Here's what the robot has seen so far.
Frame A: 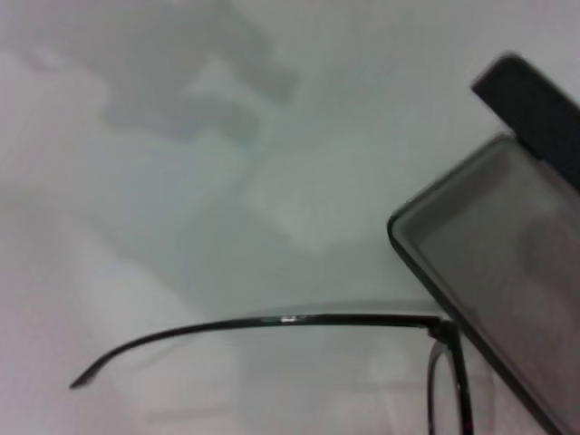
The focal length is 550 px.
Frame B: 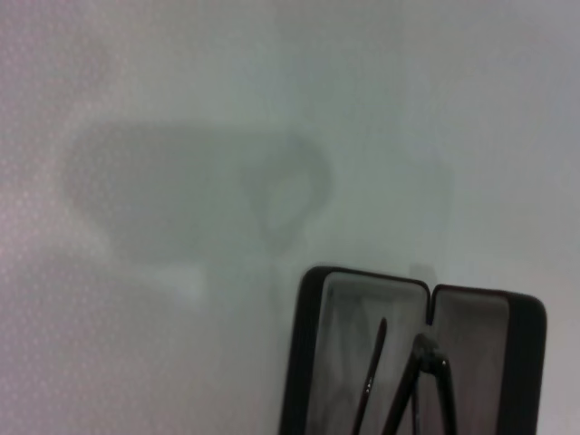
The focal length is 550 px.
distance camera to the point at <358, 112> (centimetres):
24.0
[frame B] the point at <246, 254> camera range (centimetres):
20.8
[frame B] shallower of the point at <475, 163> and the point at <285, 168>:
point at <285, 168>
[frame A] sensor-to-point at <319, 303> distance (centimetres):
22.7
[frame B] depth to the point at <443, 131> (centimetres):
27.5
